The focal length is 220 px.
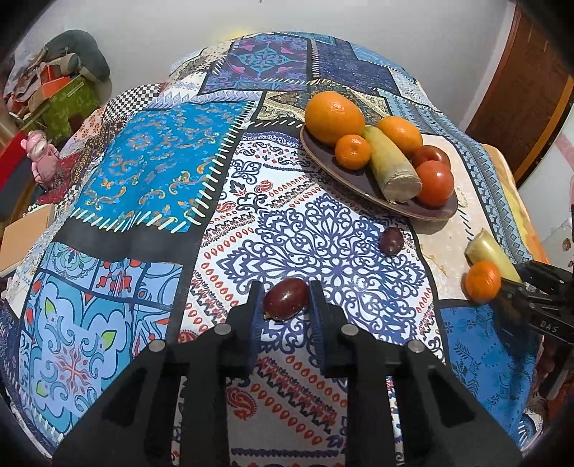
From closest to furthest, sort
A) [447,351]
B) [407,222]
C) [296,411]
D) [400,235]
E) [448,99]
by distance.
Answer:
[296,411], [447,351], [400,235], [407,222], [448,99]

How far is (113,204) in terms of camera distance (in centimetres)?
15.9

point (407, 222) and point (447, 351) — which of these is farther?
point (407, 222)

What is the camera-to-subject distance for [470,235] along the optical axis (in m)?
0.190

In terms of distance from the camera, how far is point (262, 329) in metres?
0.110

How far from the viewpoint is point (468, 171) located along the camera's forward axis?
250mm

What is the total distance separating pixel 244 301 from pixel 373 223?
0.386 ft

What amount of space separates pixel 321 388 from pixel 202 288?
0.085 metres

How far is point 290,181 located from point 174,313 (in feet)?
0.471

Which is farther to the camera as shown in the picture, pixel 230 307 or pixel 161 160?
pixel 161 160

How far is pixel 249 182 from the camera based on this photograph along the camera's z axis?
0.190 metres

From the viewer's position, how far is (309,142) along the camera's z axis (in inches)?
8.27

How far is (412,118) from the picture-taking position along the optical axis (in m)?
0.345

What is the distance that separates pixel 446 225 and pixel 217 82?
0.438 meters

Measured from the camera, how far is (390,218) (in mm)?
175

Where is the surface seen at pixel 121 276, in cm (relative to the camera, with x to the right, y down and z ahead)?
(-11.3, 3.0, 11.7)

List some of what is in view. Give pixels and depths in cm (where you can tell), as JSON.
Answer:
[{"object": "worktop", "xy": [151, 169], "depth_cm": 18.2}, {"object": "dark red plum-looking fruit", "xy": [286, 299], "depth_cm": 10.9}, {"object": "brown plate", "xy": [332, 162]}, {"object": "pink toy", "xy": [42, 158]}, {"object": "little mandarin", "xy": [352, 152], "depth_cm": 18.7}]

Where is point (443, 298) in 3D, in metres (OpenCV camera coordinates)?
(0.120, 0.051, 0.133)
